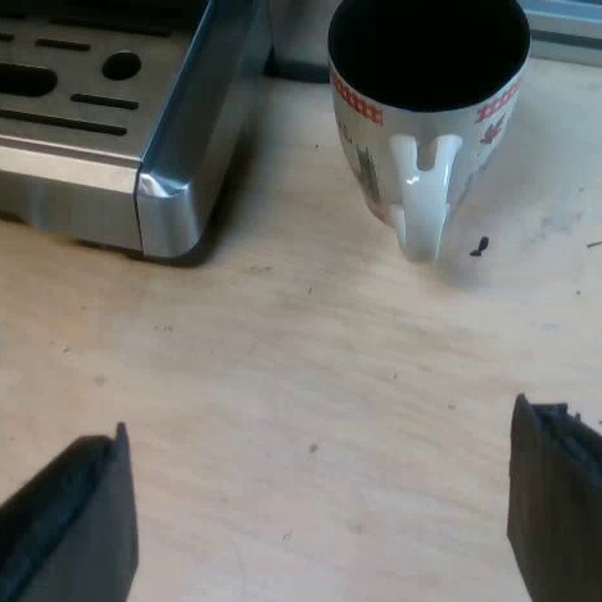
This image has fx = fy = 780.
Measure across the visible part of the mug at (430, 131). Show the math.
Actual span: about 7.1 cm
Edges: (338, 131), (506, 131)
Span in pixels = 506 - 338 = 168 px
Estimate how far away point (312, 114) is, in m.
0.435
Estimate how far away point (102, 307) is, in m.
0.384
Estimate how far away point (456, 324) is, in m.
0.368
